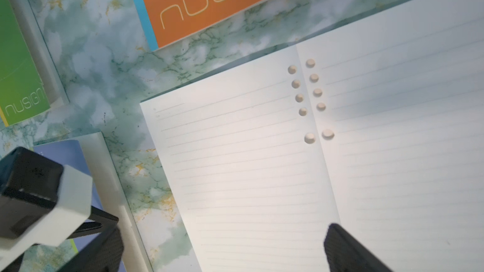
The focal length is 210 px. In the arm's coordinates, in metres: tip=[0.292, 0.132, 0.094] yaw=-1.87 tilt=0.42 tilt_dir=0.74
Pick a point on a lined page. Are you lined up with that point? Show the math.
Lined page: pixel (247, 175)
Where the gripper would land: (253, 157)
Error right in the picture ≈ -0.004 m
Error up in the picture ≈ -0.017 m
Picture right, in the arm's axes = (cos(yaw), sin(yaw)) = (cos(-1.87), sin(-1.87)) = (-0.295, -0.956)
Picture up, in the arm's axes = (-sin(yaw), cos(yaw)) = (0.956, -0.295)
Move = error right × picture right + error up × picture up = -0.004 × (-0.295, -0.956) + (-0.017) × (0.956, -0.295) = (-0.015, 0.009) m
Goal = tip + move = (0.292, 0.132) + (-0.015, 0.009) = (0.277, 0.141) m
Length of the move = √((-0.015)² + 0.009²) = 0.017 m
Lined up (within 0.02 m)? 0.017 < 0.02, so yes
